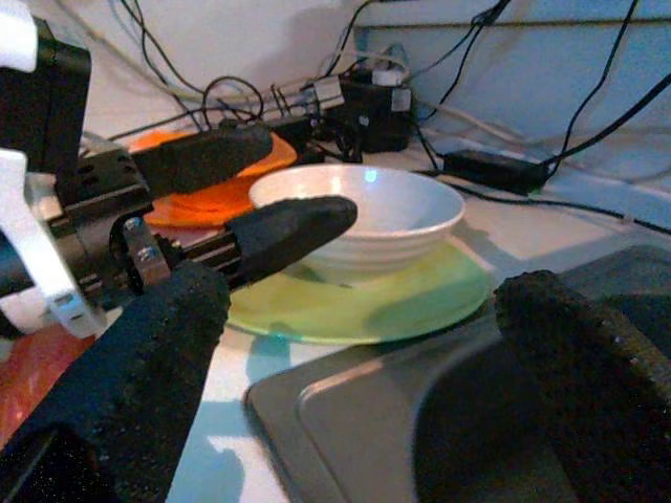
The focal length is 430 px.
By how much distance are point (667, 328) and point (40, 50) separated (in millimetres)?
437

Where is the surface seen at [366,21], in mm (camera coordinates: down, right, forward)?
(-429, 59, 794)

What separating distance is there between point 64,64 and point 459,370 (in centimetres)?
25.2

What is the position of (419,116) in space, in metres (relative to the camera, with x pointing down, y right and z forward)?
(-0.228, 0.147, 0.731)

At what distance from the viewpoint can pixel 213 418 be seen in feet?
0.738

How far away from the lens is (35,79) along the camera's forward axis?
0.115 metres

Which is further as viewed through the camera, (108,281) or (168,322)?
(108,281)

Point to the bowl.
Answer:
(362,215)

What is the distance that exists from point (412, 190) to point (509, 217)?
0.169 m

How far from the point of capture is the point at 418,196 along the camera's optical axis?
14.16 inches

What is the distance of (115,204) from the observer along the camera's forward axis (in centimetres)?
15.1

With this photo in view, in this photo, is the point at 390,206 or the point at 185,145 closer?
the point at 185,145

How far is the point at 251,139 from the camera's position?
0.728 ft

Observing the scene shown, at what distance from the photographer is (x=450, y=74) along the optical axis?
2.158 ft

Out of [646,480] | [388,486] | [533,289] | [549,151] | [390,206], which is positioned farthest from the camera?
[549,151]

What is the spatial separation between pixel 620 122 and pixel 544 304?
0.403 m

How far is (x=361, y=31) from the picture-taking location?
32.61 inches

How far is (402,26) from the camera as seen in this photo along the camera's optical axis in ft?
2.397
